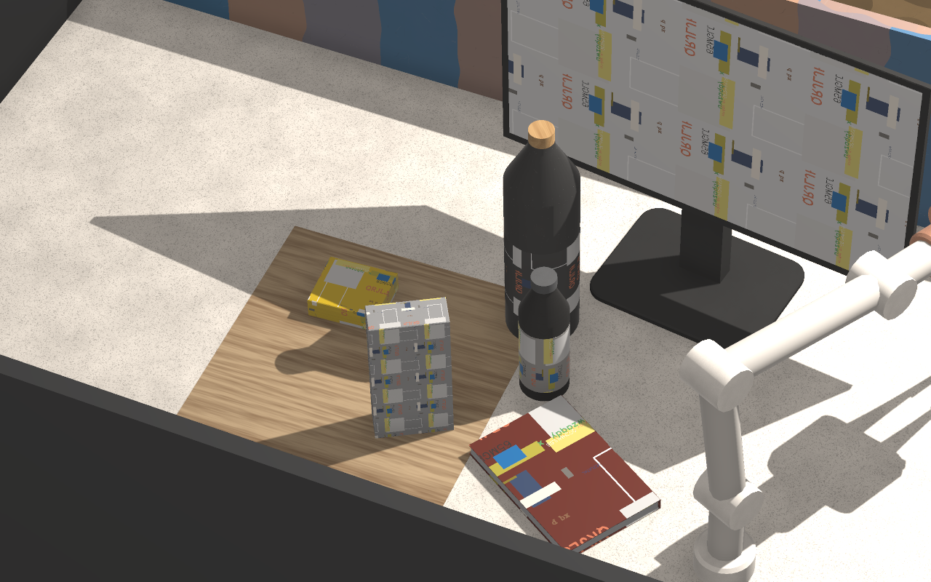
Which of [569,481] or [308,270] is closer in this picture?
[569,481]

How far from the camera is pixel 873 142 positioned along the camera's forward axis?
3373 millimetres

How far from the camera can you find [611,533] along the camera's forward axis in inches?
135.63

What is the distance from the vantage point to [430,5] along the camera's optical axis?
12.655 ft

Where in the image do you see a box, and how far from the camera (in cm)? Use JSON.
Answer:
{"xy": [409, 367], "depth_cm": 346.4}

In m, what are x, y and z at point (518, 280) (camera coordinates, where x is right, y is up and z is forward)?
(0.061, 0.012, 3.573)

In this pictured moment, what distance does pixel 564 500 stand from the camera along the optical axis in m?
3.460

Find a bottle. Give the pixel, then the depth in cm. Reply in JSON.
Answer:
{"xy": [544, 338], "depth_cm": 350.2}

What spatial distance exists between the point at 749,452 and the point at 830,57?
483 millimetres

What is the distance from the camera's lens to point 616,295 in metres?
3.678

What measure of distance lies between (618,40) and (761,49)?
189 mm

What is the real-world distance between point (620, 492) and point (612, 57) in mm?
493

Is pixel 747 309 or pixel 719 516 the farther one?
pixel 747 309

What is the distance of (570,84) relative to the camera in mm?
3579

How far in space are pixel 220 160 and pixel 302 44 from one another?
9.10 inches

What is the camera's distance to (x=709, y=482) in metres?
3.291

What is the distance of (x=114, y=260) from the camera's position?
3.749m

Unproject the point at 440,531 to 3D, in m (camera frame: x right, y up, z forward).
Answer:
(-0.022, -0.211, 2.716)

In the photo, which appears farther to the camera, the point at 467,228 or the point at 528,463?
the point at 467,228
